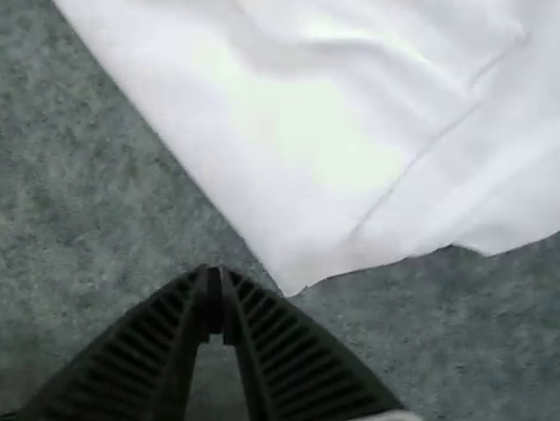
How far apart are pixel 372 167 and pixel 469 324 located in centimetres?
8.1

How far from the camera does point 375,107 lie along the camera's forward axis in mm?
157

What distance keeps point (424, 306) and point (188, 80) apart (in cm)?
12.3

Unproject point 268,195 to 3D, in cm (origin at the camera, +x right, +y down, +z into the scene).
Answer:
(-0.4, -0.5, 17.4)

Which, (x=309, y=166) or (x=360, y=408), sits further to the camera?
(x=309, y=166)

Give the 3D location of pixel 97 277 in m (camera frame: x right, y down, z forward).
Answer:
(-0.076, 0.028, 0.200)

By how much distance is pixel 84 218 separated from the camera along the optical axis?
0.614 feet

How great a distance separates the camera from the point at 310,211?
0.171 metres

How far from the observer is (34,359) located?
22.6 cm

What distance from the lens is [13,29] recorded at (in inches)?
6.09

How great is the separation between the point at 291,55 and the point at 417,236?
0.073 metres

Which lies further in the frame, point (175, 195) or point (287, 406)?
point (175, 195)

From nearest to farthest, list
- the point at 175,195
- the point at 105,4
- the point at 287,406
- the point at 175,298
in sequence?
the point at 287,406 → the point at 175,298 → the point at 105,4 → the point at 175,195

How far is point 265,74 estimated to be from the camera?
0.510 feet

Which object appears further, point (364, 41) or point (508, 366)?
point (508, 366)

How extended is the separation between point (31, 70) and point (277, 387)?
134 mm

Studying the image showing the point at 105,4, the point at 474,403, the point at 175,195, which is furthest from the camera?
the point at 474,403

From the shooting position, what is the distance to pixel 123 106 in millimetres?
164

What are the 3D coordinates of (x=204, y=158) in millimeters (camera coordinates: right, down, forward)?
(-26, -18, 170)

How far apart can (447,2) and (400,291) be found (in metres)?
0.103

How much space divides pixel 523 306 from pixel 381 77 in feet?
0.347

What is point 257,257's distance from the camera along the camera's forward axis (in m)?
0.184

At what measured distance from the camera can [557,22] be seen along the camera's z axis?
140mm
